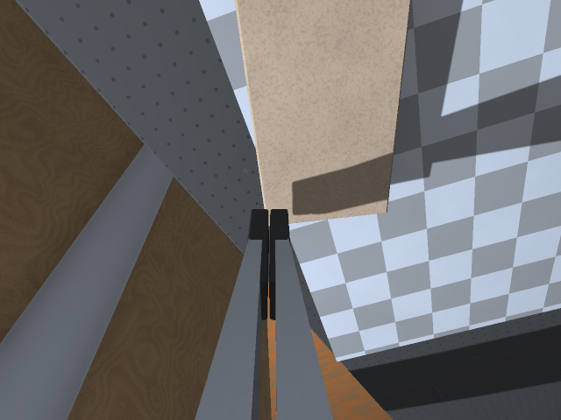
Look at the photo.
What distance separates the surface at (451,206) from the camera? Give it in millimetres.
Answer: Looks like 181 millimetres.
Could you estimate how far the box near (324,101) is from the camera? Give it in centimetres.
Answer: Close to 12.0 centimetres.
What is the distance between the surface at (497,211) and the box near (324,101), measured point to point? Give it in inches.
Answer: That's roughly 5.2 inches.
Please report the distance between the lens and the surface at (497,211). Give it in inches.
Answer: About 7.3 inches from the camera.
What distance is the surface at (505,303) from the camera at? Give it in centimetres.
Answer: That's 23.3 centimetres.
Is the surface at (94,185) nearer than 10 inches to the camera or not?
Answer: No.
